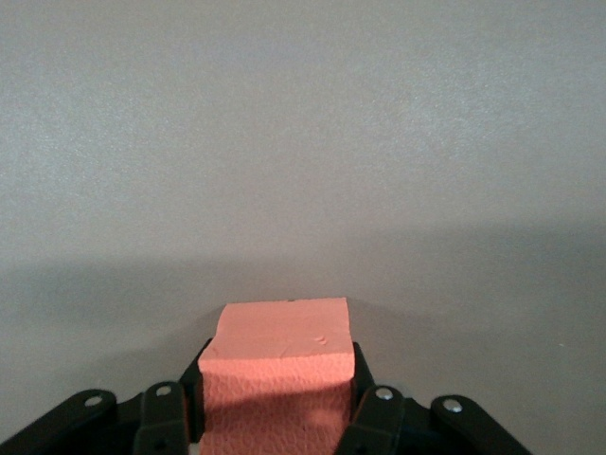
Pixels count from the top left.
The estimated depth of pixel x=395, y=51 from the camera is 0.172 m.
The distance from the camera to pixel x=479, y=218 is 0.180 m.
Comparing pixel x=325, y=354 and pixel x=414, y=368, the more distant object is pixel x=414, y=368.
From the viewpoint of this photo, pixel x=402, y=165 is 0.176 m away.
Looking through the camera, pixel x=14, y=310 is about 0.182 m away.
